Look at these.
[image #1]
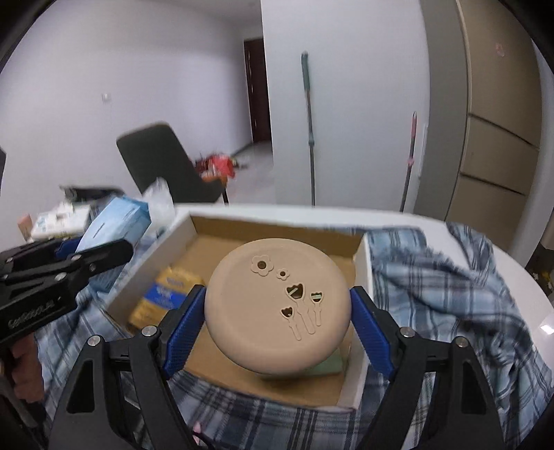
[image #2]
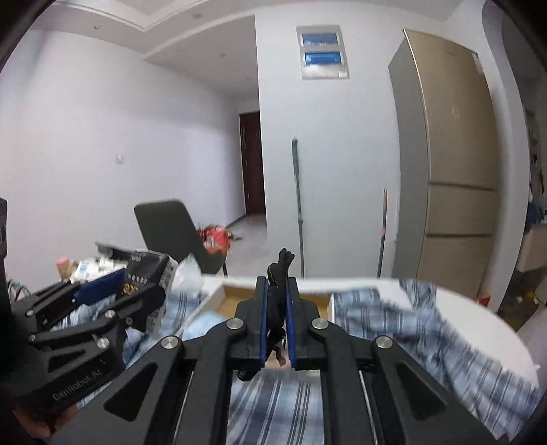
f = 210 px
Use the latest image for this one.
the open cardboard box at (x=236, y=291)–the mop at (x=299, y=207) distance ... 40.7 inches
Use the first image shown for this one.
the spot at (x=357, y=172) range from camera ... 46.7 inches
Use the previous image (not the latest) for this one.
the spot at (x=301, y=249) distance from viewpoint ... 4.9 inches
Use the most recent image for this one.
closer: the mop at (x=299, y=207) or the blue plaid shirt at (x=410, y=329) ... the blue plaid shirt
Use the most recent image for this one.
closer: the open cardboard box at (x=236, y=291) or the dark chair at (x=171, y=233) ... the open cardboard box
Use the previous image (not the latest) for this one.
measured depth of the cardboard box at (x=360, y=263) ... 8.5 inches
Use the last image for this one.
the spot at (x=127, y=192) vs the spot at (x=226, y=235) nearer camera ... the spot at (x=127, y=192)
